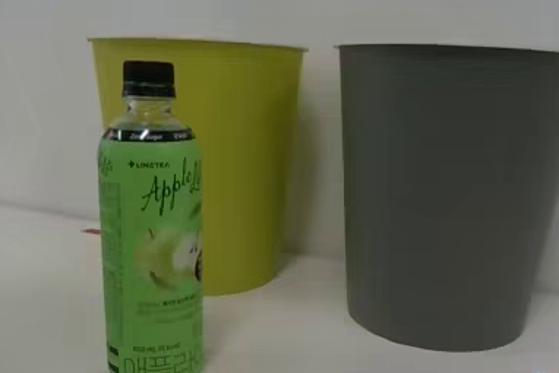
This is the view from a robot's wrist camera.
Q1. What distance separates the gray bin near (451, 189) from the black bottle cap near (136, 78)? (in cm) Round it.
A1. Around 22 centimeters.

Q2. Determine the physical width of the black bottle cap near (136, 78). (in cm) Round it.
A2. 2 centimeters, roughly.

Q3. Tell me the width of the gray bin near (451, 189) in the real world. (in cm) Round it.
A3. Maybe 16 centimeters.

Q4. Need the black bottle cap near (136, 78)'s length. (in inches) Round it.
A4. I'd put the black bottle cap near (136, 78) at 1 inch.

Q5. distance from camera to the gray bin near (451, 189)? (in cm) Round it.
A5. 41 centimeters.

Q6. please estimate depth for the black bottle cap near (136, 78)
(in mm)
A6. Depth: 335 millimeters.

